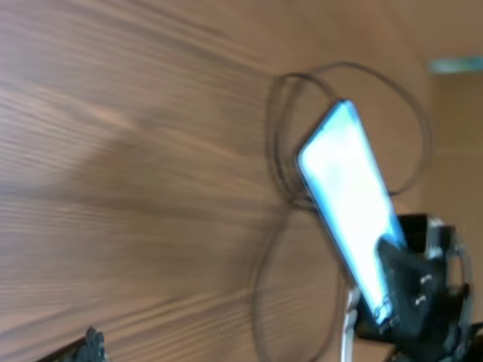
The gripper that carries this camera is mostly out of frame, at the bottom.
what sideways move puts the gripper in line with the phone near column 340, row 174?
right: 1.1 inches
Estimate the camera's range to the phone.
10.3 inches
